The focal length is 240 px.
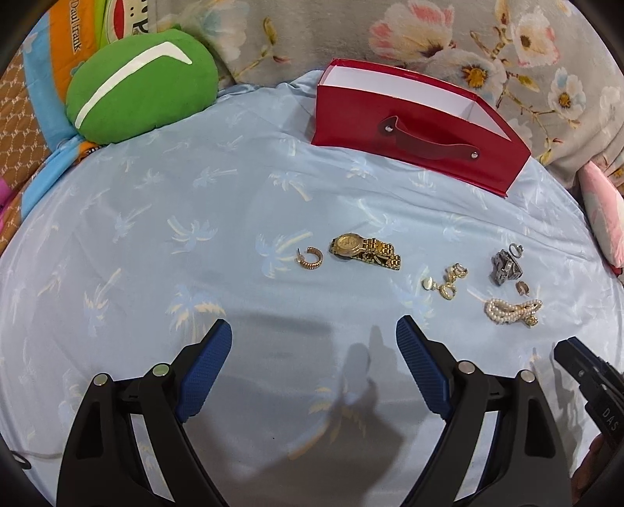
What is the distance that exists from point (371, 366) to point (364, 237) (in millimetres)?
105

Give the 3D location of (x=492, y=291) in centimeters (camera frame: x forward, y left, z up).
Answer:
(17.0, -16.3, -3.5)

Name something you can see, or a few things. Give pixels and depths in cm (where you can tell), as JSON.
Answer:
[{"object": "gold hoop earring", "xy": [311, 258]}, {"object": "red box", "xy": [421, 129], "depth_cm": 25.2}, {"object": "pearl bracelet", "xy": [512, 311]}, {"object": "silver watch", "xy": [506, 267], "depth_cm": 16.7}, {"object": "gold watch", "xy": [365, 250], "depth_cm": 17.3}, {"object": "green round cushion", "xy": [142, 86], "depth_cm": 28.6}]

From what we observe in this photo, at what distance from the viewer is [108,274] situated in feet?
0.469

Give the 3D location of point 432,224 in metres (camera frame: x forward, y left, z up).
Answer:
(0.217, -0.120, 0.029)

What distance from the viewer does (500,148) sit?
0.231m

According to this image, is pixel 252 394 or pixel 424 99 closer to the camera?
pixel 252 394

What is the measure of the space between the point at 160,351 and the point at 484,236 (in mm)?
308

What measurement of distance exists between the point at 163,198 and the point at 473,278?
307 millimetres

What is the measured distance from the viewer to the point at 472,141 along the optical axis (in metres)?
0.241

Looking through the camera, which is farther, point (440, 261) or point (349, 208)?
point (349, 208)

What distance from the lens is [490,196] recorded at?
0.888 ft

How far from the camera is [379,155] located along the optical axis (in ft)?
0.982

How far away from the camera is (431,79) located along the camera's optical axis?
0.356 metres

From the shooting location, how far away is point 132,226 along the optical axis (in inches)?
7.09

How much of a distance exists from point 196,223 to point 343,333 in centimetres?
14.8

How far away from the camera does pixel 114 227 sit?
6.94 inches

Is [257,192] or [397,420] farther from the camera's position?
[257,192]
